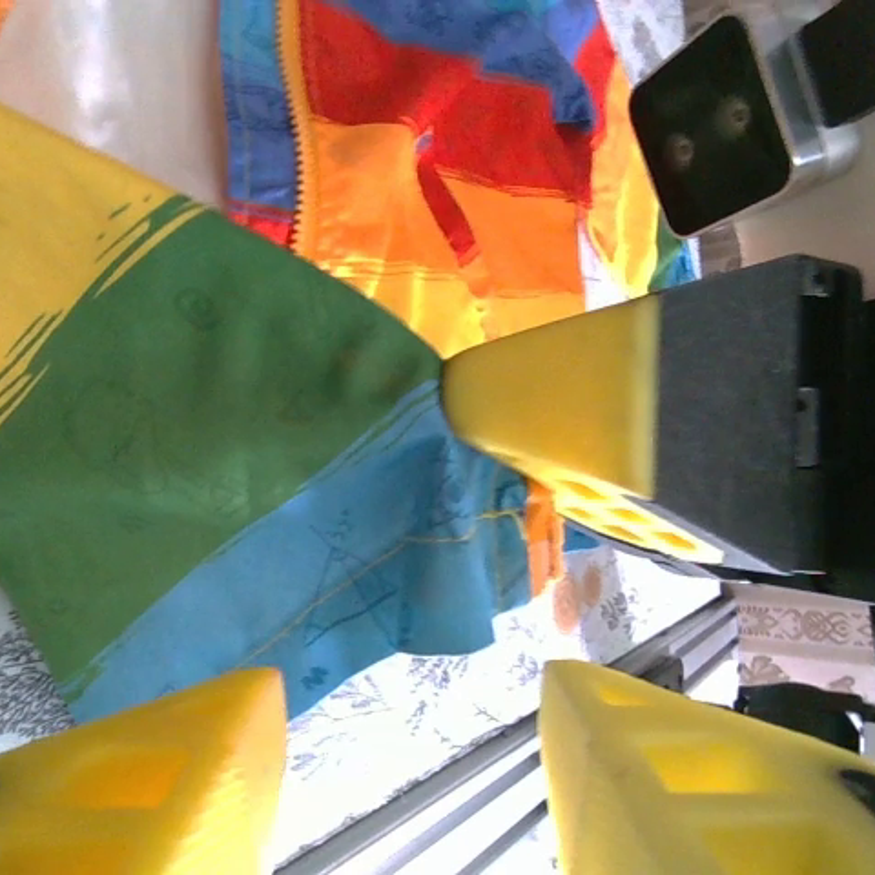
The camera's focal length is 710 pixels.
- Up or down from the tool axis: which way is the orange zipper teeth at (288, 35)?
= up
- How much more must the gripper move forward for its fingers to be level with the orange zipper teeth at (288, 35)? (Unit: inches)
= 9.1
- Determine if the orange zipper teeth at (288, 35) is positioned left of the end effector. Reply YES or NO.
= YES
